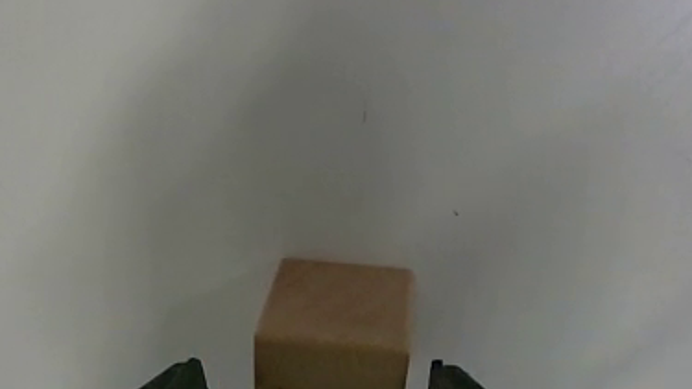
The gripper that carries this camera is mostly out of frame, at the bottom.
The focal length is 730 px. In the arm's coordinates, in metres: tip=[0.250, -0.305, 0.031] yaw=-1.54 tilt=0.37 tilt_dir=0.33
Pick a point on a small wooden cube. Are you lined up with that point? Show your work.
Small wooden cube: pixel (334, 358)
Where the gripper would land: (313, 376)
Error right in the image ≈ 0.005 m
Error up in the image ≈ 0.010 m
Image right, in the arm's axes = (cos(yaw), sin(yaw)) = (cos(-1.54), sin(-1.54)) = (0.031, -1.000)
Image up, in the arm's axes = (-sin(yaw), cos(yaw)) = (1.000, 0.031)
Move = error right · image right + error up · image up = 0.005 · (0.031, -1.000) + 0.010 · (1.000, 0.031) = (0.010, -0.005) m
Target = tip + move = (0.250, -0.305) + (0.010, -0.005) = (0.260, -0.310) m
Length of the move = √(0.010² + (-0.005)²) = 0.011 m
Lined up (within 0.02 m)? 0.011 < 0.02, so yes
